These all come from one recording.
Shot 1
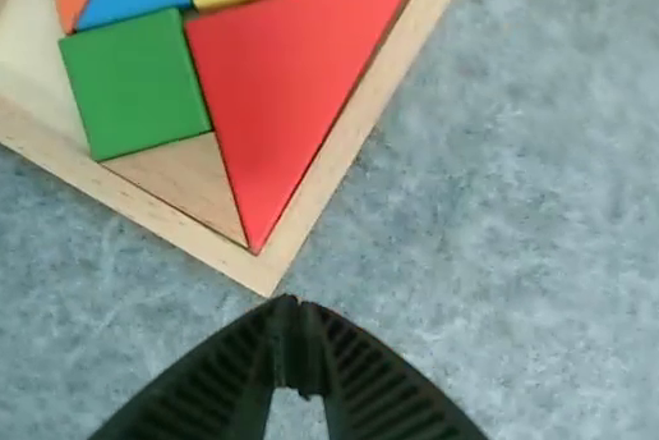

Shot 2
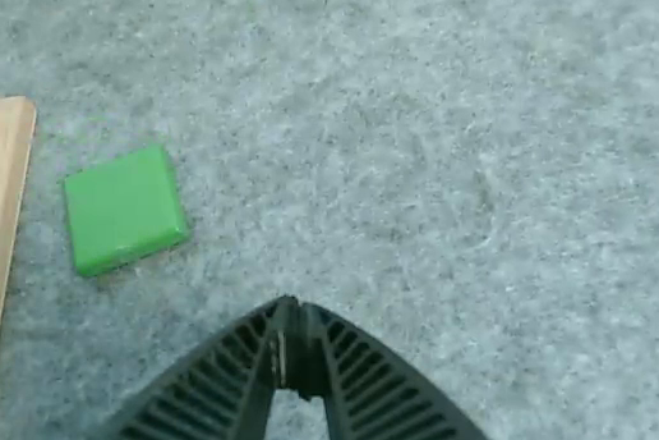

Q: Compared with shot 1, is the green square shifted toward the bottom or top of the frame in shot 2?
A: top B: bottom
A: B
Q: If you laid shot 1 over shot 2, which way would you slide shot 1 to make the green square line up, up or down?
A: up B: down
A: B
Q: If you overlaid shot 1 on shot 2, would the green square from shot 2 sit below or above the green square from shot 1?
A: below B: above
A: A
